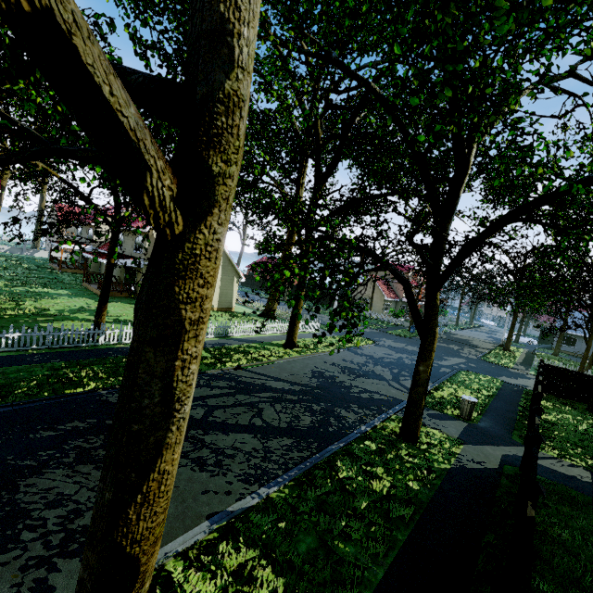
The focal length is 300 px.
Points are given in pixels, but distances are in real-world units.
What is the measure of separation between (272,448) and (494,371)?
23787mm

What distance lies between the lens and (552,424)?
1462cm

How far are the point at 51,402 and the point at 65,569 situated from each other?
238 inches

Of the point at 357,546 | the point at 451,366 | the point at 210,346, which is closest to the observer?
the point at 357,546

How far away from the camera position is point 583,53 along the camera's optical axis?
28.3 feet

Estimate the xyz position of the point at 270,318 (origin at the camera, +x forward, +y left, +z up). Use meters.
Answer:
(29.22, 2.60, -2.15)

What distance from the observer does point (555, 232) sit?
31.9 feet

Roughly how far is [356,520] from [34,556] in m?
6.01

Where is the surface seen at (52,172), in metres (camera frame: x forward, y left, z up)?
(12.41, 10.22, 5.18)

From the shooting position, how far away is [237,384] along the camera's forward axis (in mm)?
12984

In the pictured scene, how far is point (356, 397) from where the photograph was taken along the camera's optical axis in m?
13.9

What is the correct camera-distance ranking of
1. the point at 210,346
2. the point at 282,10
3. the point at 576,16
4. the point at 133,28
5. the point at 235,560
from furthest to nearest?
the point at 210,346
the point at 133,28
the point at 576,16
the point at 282,10
the point at 235,560

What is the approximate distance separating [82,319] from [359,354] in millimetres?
18385

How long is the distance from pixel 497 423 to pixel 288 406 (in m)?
9.77

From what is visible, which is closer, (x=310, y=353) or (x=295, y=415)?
(x=295, y=415)

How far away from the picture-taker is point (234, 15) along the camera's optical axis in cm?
198

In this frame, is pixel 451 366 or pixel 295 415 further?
pixel 451 366

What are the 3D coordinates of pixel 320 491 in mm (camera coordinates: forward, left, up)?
(7484, -596, -4923)

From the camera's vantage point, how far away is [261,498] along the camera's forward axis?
273 inches

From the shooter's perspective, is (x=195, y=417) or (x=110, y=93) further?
(x=195, y=417)

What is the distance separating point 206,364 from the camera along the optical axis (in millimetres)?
14625

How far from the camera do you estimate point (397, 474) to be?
8508 mm

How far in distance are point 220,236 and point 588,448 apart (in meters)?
17.4
